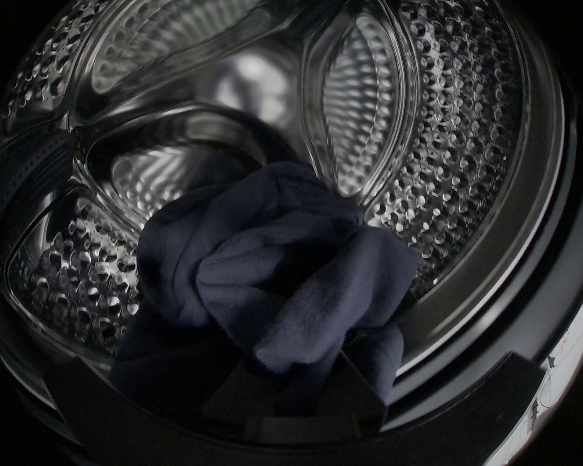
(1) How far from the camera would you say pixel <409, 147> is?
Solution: The depth of pixel <409, 147> is 8.3 in.
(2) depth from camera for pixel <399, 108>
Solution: In this image, the depth of pixel <399, 108> is roughly 7.6 in.
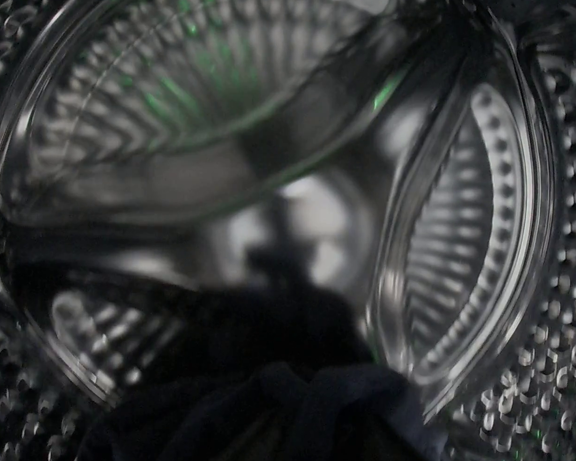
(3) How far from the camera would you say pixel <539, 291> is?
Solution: The depth of pixel <539, 291> is 6.3 in.
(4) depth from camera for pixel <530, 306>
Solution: In this image, the depth of pixel <530, 306> is roughly 6.5 in.
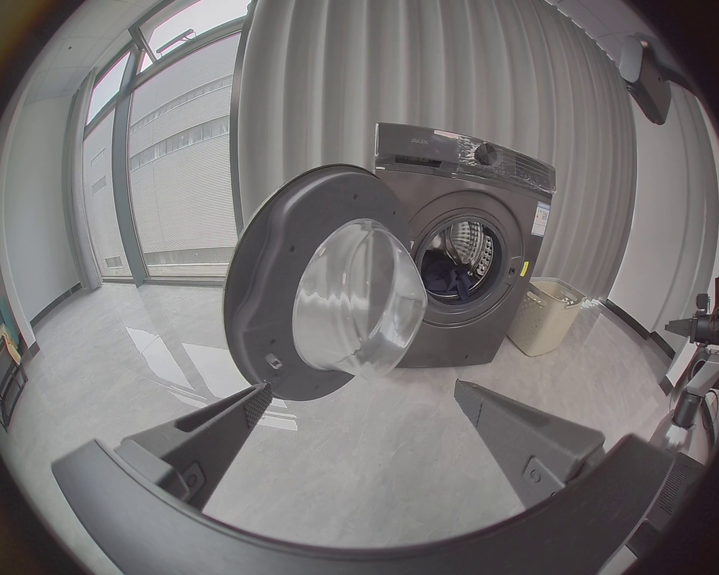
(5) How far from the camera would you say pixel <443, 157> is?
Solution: The depth of pixel <443, 157> is 16.1 in.
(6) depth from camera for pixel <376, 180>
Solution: In this image, the depth of pixel <376, 180> is roughly 11.9 in.
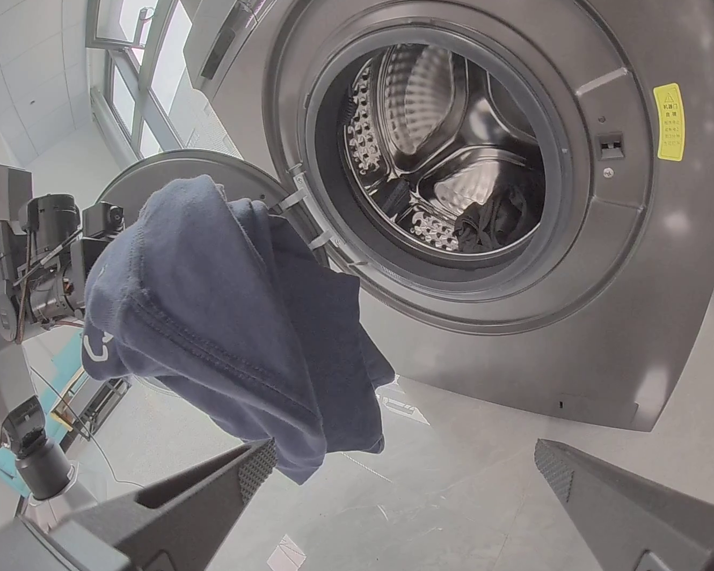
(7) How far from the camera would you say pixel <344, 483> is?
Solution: The depth of pixel <344, 483> is 21.1 in.
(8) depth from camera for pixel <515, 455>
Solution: In this image, the depth of pixel <515, 455> is roughly 15.6 in.
